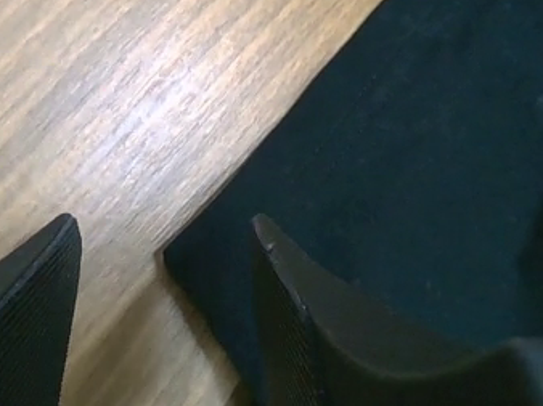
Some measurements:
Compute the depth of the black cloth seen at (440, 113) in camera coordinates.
It's roughly 20.4 centimetres from the lens.
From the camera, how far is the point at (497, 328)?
That's 20.4 centimetres.
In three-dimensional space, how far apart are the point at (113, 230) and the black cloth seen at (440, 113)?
Around 10.8 centimetres, point to point.
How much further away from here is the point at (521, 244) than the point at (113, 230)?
The point at (521, 244) is 4.4 centimetres farther back.
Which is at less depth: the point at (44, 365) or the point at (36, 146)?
It's the point at (44, 365).
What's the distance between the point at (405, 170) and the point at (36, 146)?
Close to 10.9 centimetres.
